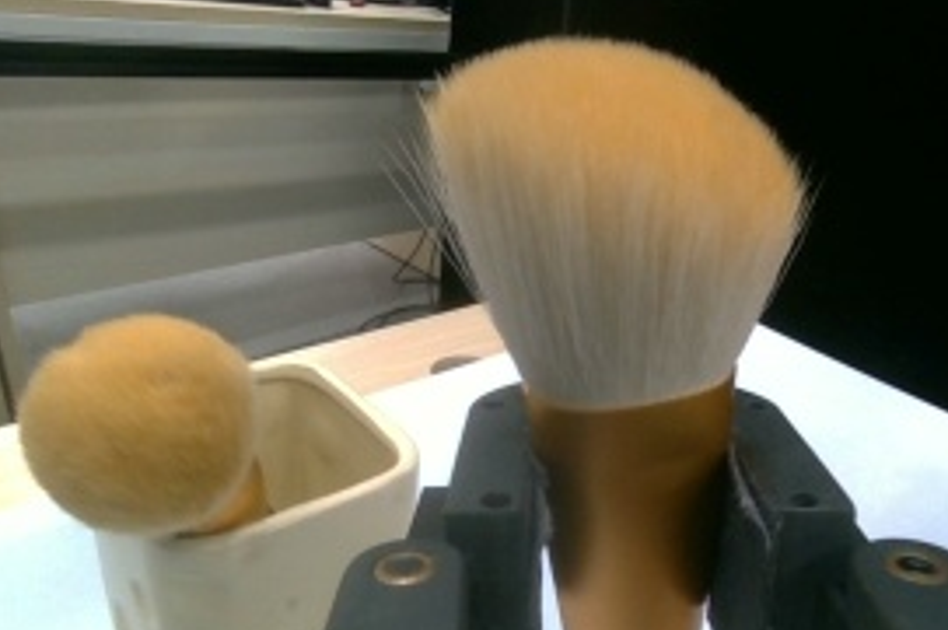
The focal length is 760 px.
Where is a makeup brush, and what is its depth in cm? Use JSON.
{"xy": [141, 397], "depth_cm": 14.1}
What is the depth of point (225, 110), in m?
1.42
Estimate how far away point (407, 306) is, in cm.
212.6
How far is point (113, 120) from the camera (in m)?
1.29
